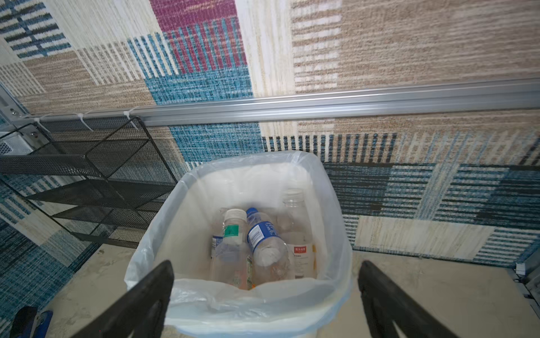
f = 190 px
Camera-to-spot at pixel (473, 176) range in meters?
0.339
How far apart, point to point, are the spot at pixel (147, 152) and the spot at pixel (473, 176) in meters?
0.676
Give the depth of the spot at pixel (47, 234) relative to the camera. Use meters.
0.561
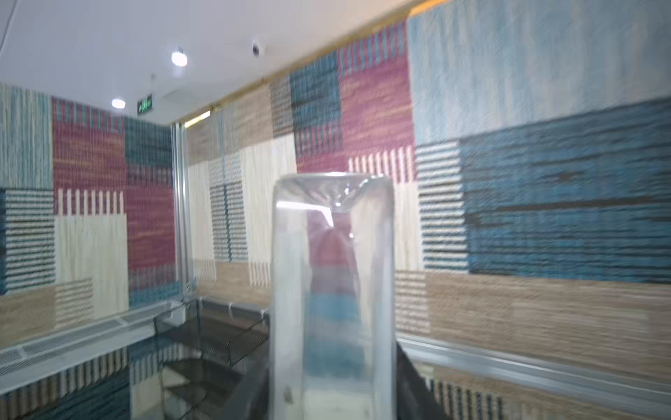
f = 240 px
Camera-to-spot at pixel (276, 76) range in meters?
0.584
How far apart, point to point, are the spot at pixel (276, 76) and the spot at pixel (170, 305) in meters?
0.712
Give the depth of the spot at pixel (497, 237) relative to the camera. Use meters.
0.380
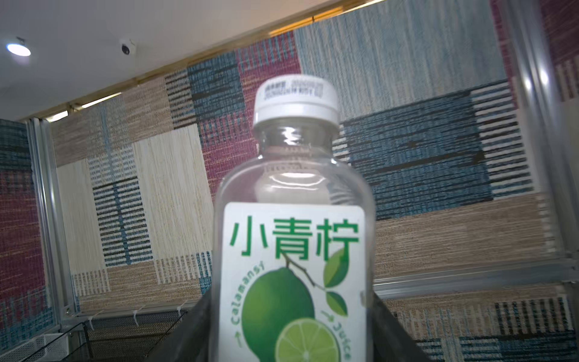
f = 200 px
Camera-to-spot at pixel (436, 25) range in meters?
0.409
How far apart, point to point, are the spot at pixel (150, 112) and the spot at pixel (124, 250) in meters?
0.349
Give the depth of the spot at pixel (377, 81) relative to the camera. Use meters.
0.427
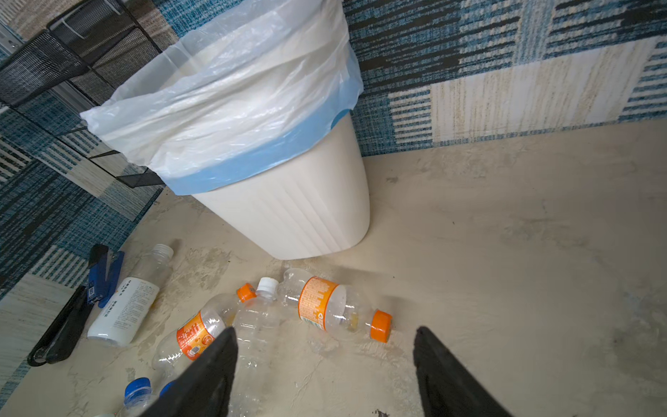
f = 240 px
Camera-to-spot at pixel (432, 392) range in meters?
0.083
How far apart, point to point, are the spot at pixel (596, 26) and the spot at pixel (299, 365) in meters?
0.547
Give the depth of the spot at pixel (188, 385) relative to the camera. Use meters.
0.065
